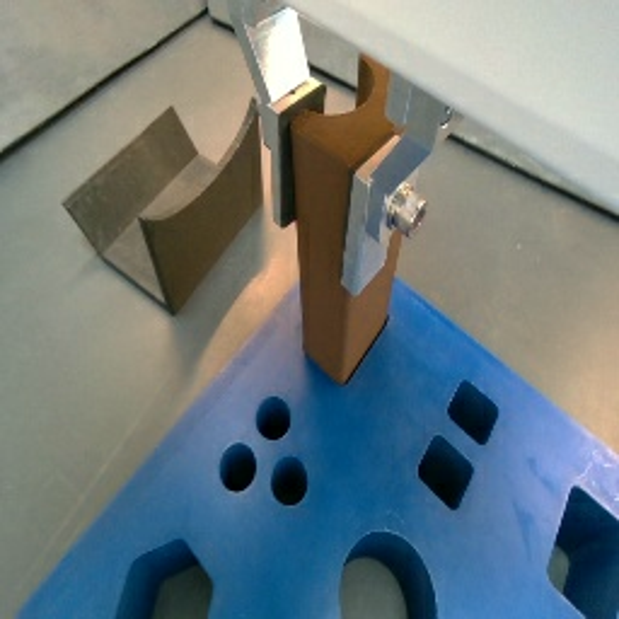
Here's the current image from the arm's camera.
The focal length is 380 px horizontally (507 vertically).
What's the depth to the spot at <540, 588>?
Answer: 0.166 m
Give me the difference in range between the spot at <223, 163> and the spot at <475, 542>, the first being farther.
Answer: 0.105 m
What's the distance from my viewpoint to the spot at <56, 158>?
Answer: 0.366 m
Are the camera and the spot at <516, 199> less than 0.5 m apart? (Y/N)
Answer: Y
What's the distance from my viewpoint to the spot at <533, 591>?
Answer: 0.165 m
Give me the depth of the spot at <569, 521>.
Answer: 0.202 m
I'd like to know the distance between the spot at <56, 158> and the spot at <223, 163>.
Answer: 0.203 m
